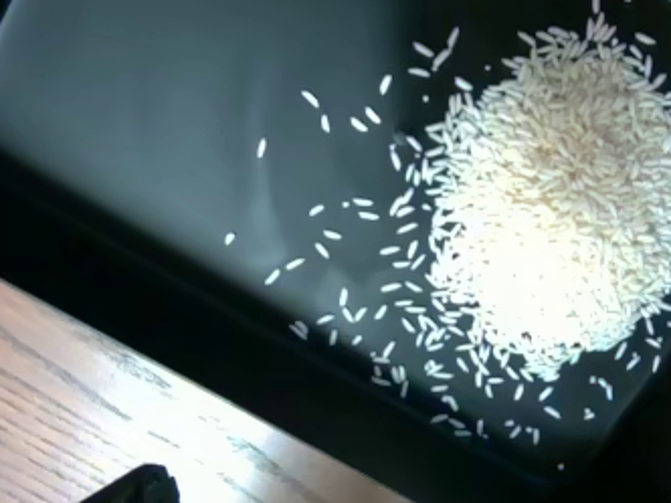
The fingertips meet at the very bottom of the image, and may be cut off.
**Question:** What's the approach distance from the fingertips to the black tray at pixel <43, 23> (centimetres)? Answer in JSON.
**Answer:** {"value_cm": 14.1}

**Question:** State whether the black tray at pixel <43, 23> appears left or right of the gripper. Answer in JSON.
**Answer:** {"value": "left"}

